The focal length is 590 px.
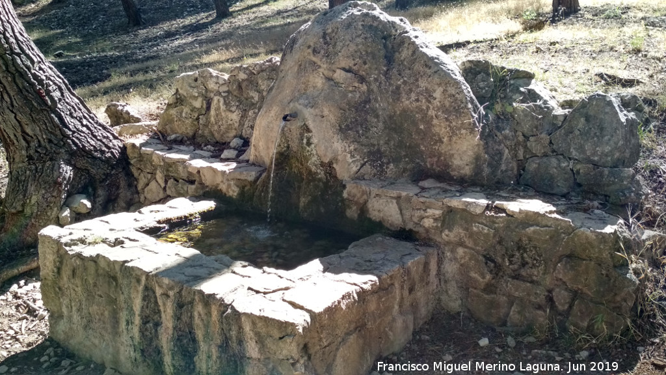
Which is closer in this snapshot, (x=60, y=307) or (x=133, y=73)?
(x=60, y=307)

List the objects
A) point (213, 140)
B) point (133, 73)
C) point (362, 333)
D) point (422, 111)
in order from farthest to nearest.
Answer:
point (133, 73) → point (213, 140) → point (422, 111) → point (362, 333)

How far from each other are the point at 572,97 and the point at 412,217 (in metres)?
2.00

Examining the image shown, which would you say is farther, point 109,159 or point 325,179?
point 109,159

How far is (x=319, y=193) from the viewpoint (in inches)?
169

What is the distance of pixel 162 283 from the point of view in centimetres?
333

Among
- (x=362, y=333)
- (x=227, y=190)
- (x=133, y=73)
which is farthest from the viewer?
(x=133, y=73)

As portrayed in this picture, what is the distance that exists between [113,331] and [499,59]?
15.3 ft

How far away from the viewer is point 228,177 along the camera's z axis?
479 centimetres

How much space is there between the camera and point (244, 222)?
454cm

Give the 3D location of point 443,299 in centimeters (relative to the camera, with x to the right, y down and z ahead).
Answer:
(70, 71, 374)

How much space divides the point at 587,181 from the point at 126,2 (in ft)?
50.5

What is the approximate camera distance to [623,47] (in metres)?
6.16

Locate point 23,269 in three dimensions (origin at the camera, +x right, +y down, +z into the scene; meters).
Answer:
(-2.68, 0.71, 5.11)

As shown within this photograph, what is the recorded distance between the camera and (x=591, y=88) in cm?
503

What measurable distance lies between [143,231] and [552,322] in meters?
2.79

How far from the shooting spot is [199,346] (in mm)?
3230

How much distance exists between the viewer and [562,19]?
27.1 ft

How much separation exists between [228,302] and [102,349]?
1341 millimetres

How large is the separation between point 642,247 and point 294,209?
7.64ft

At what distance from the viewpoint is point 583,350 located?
3.25 meters

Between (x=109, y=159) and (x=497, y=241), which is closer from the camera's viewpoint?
(x=497, y=241)

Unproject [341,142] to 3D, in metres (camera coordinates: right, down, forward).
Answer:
(0.06, -0.32, 4.18)
